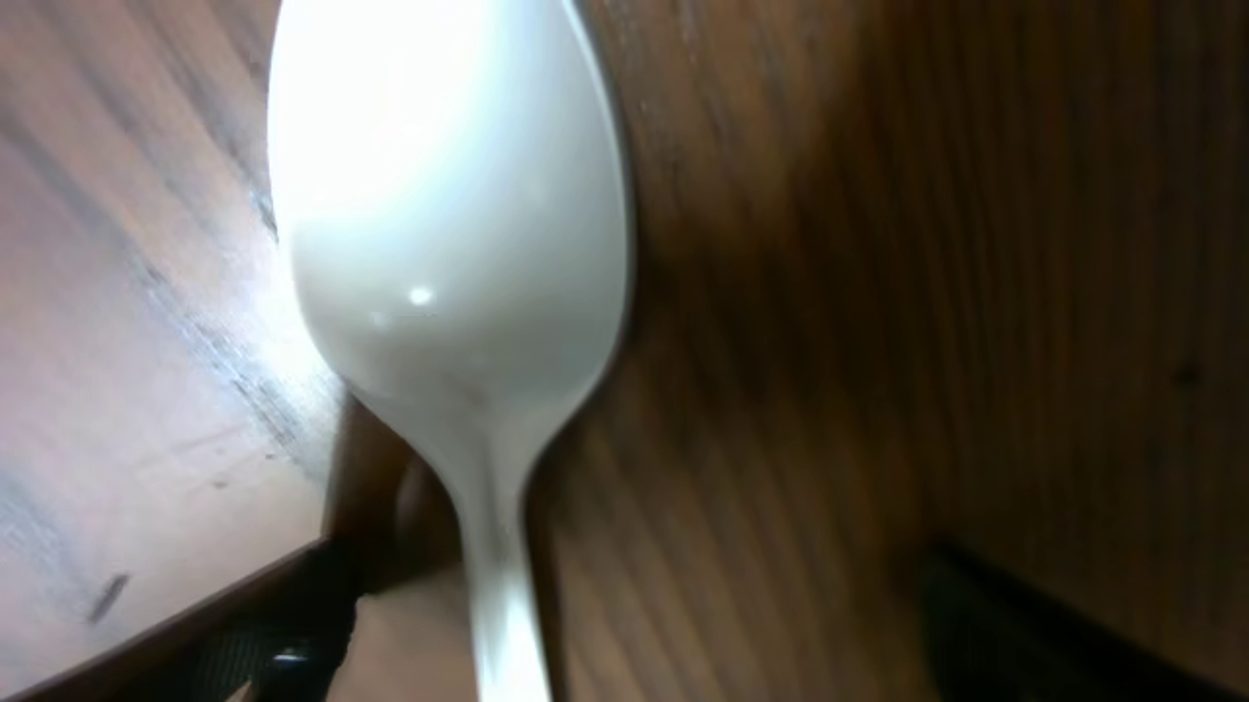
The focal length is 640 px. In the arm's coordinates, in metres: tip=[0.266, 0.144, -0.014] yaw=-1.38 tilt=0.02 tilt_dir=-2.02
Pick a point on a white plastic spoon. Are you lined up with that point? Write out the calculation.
White plastic spoon: pixel (449, 164)
Where the gripper would land: (622, 565)
Error right in the image ≈ -0.019 m
Error up in the image ≈ 0.060 m
Image right, in the arm's axes = (cos(yaw), sin(yaw)) = (cos(-1.38), sin(-1.38)) = (0.190, -0.982)
Image up, in the arm's axes = (-sin(yaw), cos(yaw)) = (0.982, 0.190)
Move = error right × image right + error up × image up = -0.019 × (0.190, -0.982) + 0.060 × (0.982, 0.190) = (0.055, 0.030) m
Target = tip + move = (0.266, 0.144) + (0.055, 0.030) = (0.321, 0.174) m
Length of the move = √(0.055² + 0.030²) = 0.063 m
Lined up (within 0.02 m)? 0.063 ≥ 0.02, so no
